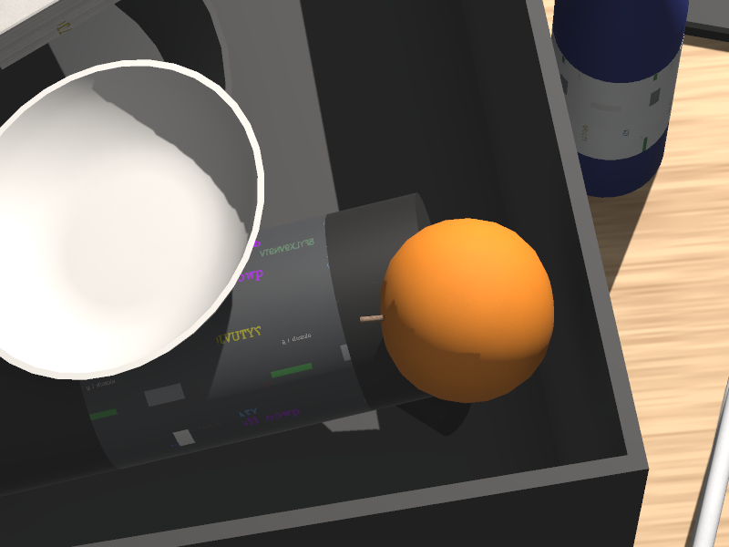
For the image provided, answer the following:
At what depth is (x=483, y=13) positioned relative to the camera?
1376 mm

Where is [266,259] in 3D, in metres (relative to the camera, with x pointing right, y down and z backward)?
(-0.042, -0.006, -1.244)

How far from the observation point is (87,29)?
1457 millimetres

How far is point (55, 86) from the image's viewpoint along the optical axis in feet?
4.15

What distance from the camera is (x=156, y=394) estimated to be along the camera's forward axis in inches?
48.84

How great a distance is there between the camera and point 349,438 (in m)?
1.37

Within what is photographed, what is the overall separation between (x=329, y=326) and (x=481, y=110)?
24.4cm

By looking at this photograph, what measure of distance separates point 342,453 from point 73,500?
12.7 cm

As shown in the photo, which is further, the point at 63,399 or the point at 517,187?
the point at 517,187

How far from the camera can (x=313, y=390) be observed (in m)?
1.24

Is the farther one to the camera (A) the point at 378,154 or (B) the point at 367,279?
(A) the point at 378,154

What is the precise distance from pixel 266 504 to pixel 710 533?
24.5 centimetres

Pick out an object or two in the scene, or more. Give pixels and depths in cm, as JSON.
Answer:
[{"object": "bowl", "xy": [121, 216], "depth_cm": 125.8}]

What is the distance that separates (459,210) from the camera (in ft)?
4.64

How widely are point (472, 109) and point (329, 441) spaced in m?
0.19

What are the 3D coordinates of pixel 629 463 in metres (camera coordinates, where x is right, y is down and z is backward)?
(0.102, 0.073, -1.126)

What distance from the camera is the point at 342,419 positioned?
1.37 m

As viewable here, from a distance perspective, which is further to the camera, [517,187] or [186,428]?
[517,187]
